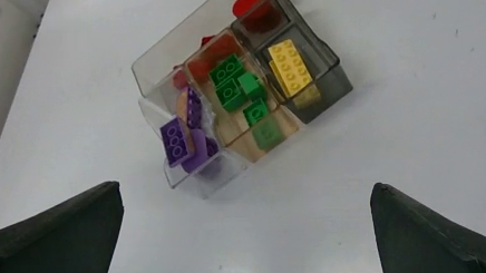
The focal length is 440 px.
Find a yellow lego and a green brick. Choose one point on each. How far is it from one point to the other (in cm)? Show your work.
Yellow lego: at (290, 70), depth ≈ 53.0 cm
Green brick: at (231, 96), depth ≈ 57.8 cm
Gap in the image plane ≈ 7.9 cm
Depth gap = 57.8 - 53.0 = 4.8 cm
Total distance = √(gap in the image plane² + depth gap²) = √(7.9² + 4.8²) = 9.2 cm
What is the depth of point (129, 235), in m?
0.595
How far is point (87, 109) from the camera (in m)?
0.753
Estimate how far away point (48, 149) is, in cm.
76.2
